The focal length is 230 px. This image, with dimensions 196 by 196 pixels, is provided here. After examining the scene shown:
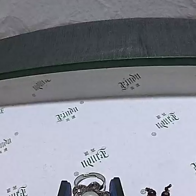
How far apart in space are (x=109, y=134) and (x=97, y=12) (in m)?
0.269

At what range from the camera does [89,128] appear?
16.3cm

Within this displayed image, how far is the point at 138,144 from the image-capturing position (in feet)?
0.481

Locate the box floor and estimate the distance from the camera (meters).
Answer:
(160, 143), 0.144 meters

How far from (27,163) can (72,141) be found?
0.117ft

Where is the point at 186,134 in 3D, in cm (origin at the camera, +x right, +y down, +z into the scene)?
(6.1, 2.4, 14.6)

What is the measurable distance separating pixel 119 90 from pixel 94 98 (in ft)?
0.072

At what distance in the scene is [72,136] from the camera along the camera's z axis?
160mm

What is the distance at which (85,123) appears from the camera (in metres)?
0.167

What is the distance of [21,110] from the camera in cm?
19.0

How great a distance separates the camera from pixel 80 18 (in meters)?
0.372

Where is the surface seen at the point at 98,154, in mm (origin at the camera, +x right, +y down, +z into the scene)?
(0, 37, 145)

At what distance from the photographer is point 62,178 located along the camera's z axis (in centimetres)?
13.5

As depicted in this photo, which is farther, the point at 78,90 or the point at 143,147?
the point at 78,90

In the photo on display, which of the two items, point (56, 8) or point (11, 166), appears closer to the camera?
point (11, 166)

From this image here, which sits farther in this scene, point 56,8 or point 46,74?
point 56,8

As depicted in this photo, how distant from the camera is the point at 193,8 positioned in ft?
1.085

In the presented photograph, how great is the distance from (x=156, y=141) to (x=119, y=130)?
1.10 inches
